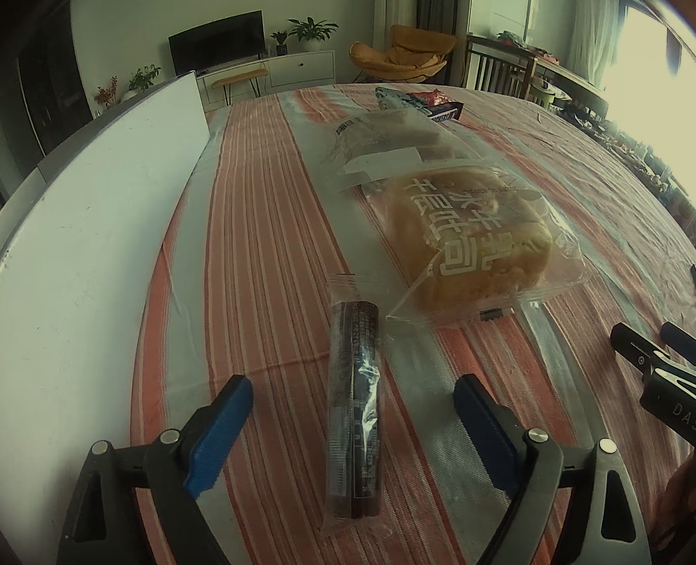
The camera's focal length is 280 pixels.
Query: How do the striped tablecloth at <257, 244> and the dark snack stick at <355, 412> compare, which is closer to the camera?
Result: dark snack stick
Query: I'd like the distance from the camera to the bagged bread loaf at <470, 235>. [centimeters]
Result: 10.0
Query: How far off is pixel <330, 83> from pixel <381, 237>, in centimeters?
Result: 270.6
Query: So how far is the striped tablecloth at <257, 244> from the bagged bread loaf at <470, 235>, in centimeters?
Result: 12.3
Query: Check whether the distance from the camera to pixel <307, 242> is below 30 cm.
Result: yes
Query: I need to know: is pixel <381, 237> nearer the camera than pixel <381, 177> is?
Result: no
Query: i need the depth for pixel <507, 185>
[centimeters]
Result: 12.5
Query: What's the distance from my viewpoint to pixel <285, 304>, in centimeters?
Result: 13.9
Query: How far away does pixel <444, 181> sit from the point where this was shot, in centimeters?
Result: 12.9
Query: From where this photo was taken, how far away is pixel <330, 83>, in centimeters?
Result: 212.7
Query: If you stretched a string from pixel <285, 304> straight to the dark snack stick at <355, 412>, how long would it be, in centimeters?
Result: 6.8
